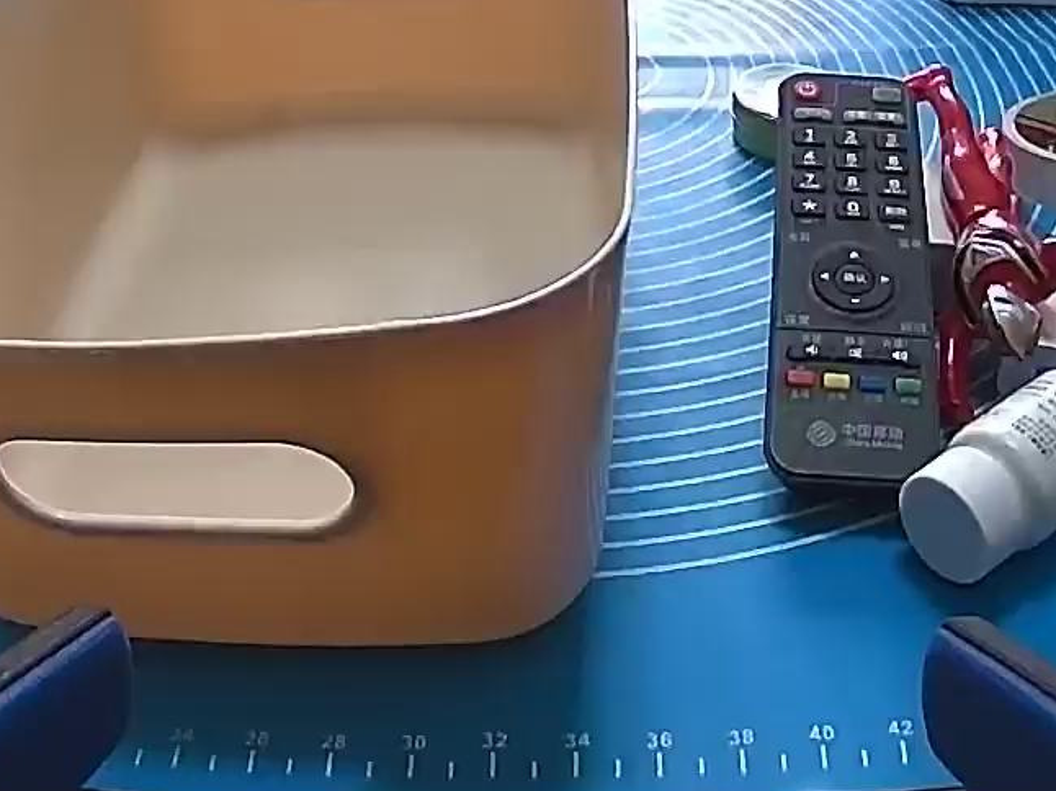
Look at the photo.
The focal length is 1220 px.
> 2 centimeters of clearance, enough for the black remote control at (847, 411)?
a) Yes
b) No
b
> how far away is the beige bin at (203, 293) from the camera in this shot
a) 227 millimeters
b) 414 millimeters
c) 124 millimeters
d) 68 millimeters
b
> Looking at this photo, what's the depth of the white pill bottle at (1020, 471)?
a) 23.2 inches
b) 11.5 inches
b
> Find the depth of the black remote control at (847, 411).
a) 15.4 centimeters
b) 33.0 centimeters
b
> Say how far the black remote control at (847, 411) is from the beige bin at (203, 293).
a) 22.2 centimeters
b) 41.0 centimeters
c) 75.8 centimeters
a
